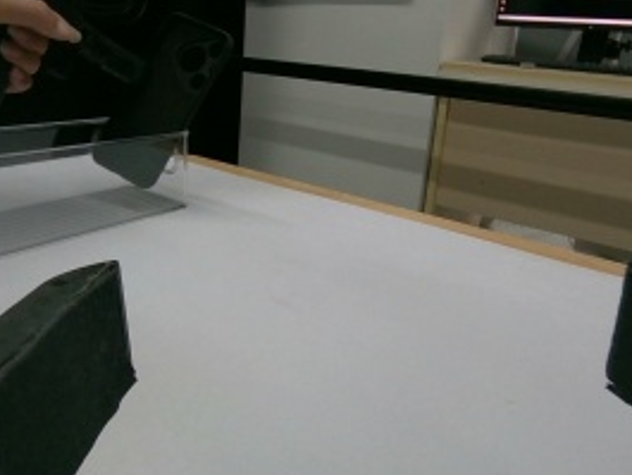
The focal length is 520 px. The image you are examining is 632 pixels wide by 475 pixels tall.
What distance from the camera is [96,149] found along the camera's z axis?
0.415 m

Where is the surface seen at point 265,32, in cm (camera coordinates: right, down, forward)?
(-16.8, -68.9, 175.4)

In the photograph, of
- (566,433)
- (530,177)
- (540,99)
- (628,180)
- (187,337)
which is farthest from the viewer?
(530,177)

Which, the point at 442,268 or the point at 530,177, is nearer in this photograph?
the point at 442,268

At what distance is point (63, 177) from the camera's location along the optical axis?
1.313 ft

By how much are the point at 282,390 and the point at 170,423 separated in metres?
0.055

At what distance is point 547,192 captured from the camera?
4.699 feet

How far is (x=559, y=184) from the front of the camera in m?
1.410

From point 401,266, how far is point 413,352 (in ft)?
0.401

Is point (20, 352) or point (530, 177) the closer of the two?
point (20, 352)

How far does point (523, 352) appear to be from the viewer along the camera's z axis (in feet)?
0.988

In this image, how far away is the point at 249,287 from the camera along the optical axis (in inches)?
14.03

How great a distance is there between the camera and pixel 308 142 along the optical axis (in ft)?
5.898

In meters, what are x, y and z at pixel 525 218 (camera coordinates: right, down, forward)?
(0.605, -0.055, 1.488)

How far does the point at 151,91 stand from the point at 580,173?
4.020 ft

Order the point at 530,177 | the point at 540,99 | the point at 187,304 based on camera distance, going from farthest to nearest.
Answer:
the point at 530,177 > the point at 540,99 > the point at 187,304

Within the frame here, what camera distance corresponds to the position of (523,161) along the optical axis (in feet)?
4.749

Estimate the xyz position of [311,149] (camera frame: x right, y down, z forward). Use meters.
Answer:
(-0.016, -0.305, 1.802)

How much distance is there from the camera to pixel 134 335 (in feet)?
0.963

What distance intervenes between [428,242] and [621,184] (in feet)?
3.643

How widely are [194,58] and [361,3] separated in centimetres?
119.7

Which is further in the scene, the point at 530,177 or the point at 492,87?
the point at 530,177

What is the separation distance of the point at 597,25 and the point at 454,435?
1744 mm
